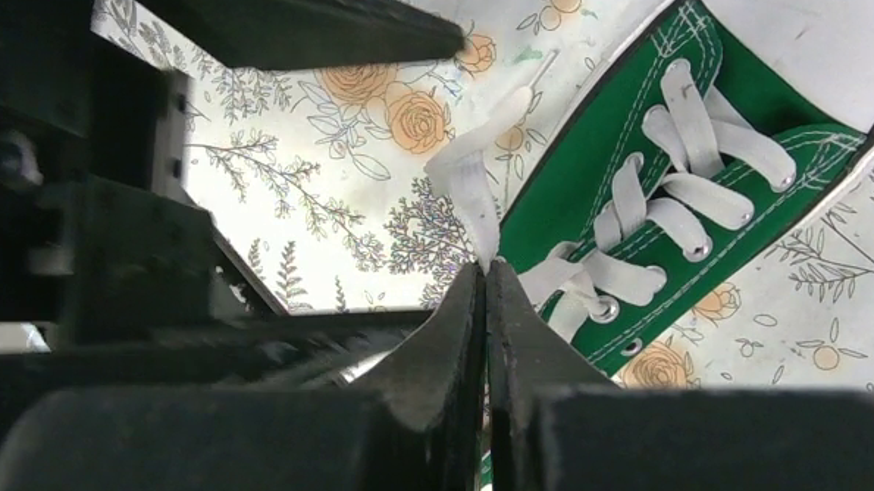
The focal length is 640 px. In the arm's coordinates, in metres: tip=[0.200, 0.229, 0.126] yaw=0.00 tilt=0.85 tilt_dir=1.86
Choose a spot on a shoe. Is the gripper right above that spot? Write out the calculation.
Shoe: at (733, 116)
Going straight down, the gripper lands at: (557, 232)
Gap right in the picture ≈ 0.057 m
Gap up in the picture ≈ 0.039 m
Picture right, in the arm's axes = (cos(yaw), sin(yaw)) = (cos(0.00), sin(0.00)) = (1.000, 0.000)
Picture up, in the arm's axes = (-sin(yaw), cos(yaw)) = (0.000, 1.000)
Move = gap right × picture right + gap up × picture up = 0.057 × (1.000, 0.000) + 0.039 × (0.000, 1.000) = (0.057, 0.039) m
New position = tip + move = (0.200, 0.229) + (0.057, 0.039) = (0.257, 0.268) m
Distance to move = √(0.057² + 0.039²) = 0.069 m
Lined up (within 0.02 m)? 0.069 ≥ 0.02, so no
